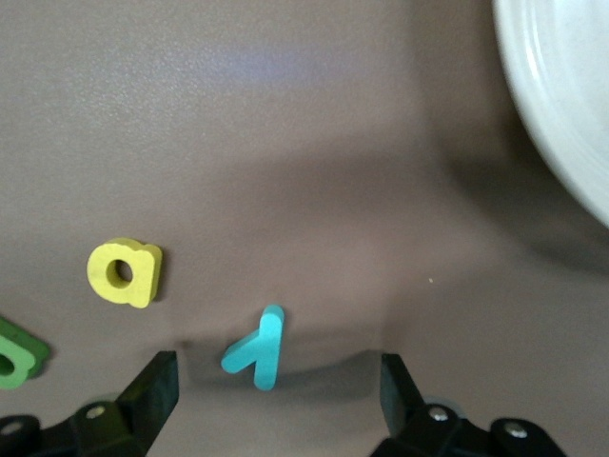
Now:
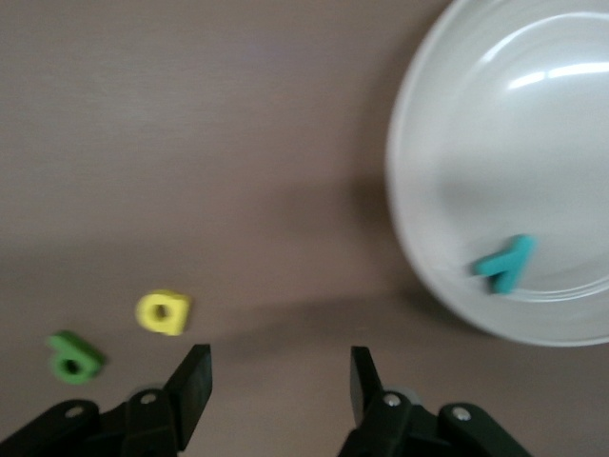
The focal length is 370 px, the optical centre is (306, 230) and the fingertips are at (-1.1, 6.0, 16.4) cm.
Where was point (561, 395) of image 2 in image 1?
out of view
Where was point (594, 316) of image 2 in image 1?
out of view
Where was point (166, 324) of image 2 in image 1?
[129, 290]
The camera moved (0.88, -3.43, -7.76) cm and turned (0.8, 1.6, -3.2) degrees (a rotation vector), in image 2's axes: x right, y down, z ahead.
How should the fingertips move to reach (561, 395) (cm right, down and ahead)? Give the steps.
Match in image 1: out of view, so can't triangulate
Depth ≈ 23.1 cm
Right of the camera ≈ 16.2 cm
Down from the camera ≈ 10.5 cm
Offset = (right, down, depth) − fingertips = (16.2, 10.5, 23.1) − (-1.1, 6.0, 16.4) = (17.3, 4.5, 6.7) cm
Would closing now pinch that exact spot? no
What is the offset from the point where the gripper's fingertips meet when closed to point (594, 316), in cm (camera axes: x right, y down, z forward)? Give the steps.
Match in image 1: out of view, so can't triangulate
Depth ≈ 20.3 cm
Right of the camera ≈ 16.0 cm
Down from the camera ≈ 4.8 cm
Offset = (right, down, depth) − fingertips = (16.0, 4.8, 20.3) − (-1.1, 6.0, 16.4) = (17.1, -1.2, 3.9) cm
Would closing now pinch that exact spot? no
